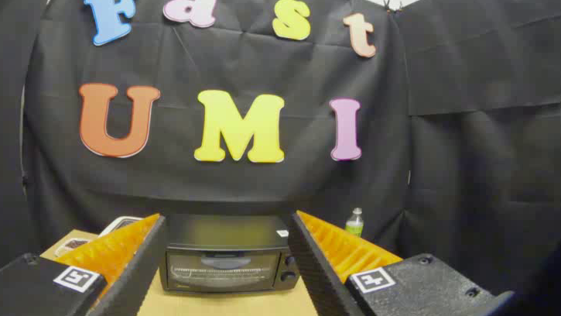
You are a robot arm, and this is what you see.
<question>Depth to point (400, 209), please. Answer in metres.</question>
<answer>1.181 m</answer>
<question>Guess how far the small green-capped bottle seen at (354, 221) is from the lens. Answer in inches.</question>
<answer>31.4 in</answer>
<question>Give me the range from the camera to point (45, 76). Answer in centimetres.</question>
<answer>57.2 cm</answer>
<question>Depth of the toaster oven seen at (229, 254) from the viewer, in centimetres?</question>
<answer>49.9 cm</answer>
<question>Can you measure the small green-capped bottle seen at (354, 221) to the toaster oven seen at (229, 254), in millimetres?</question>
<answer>463 mm</answer>
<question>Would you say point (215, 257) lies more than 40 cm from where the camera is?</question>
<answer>Yes</answer>
